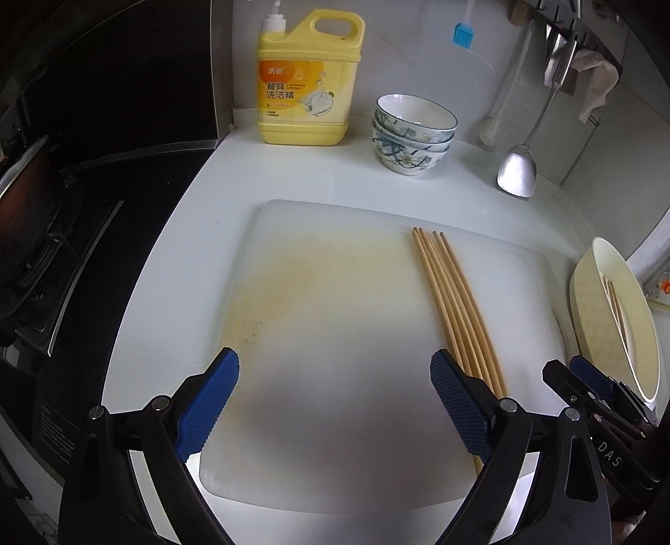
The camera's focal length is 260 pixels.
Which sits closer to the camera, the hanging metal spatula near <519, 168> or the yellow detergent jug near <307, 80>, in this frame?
The yellow detergent jug.
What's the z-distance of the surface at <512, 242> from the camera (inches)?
11.9 in.
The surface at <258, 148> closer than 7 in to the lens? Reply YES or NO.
NO.
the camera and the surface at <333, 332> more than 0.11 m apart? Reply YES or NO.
YES.
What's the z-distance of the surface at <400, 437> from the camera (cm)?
14.9 cm.
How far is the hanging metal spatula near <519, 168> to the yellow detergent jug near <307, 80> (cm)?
37.4 cm.
